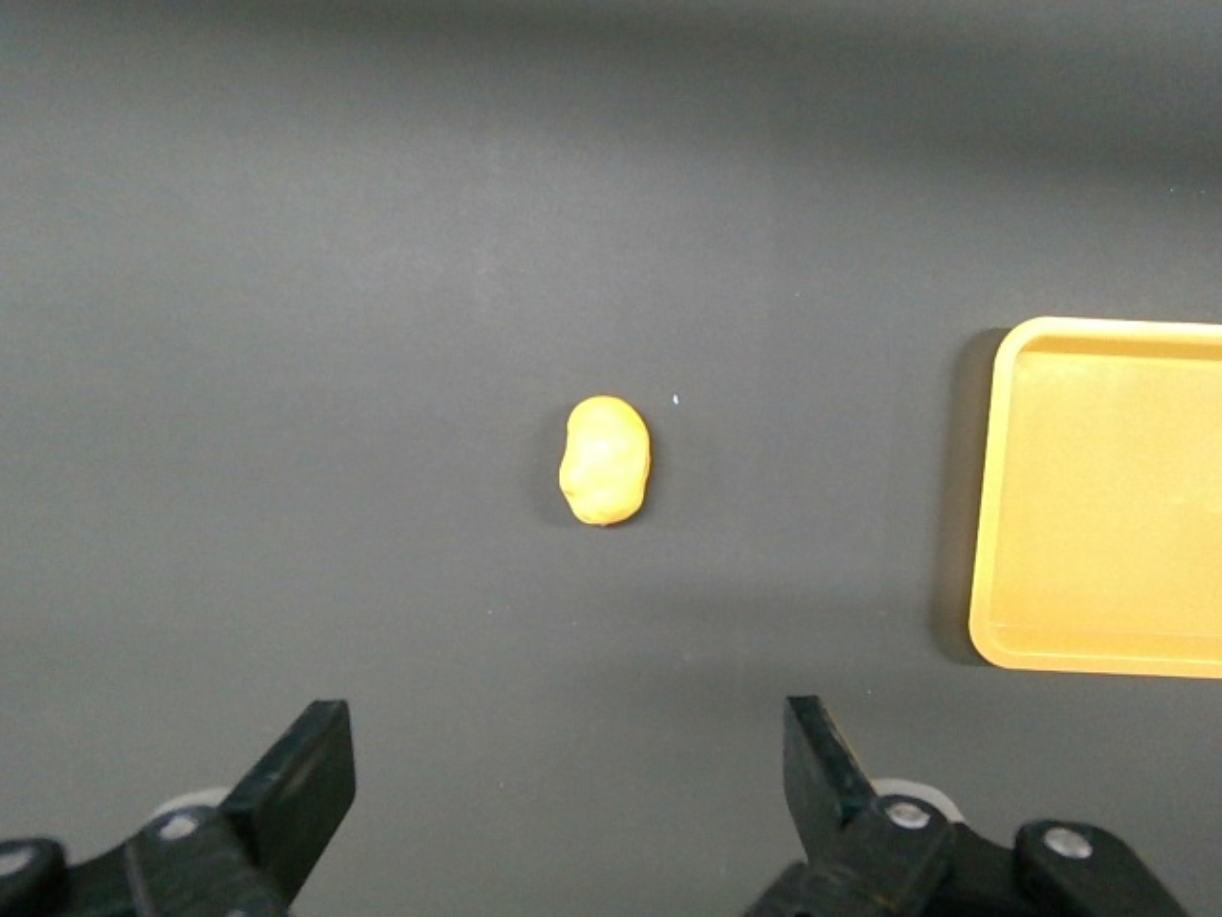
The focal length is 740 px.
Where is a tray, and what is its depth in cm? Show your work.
Pixel: (1096, 577)
Edges: (1094, 672), (1109, 321)
Apparent size = sqrt((1109 - 1094)**2 + (672 - 321)**2) = 351 px
Actual size ~ 26.2 cm
Distance = focal length * actual size / apparent size = 740 * 26.2 / 351 = 55.2 cm
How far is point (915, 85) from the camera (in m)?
0.542
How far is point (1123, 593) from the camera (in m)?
0.575
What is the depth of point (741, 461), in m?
0.572
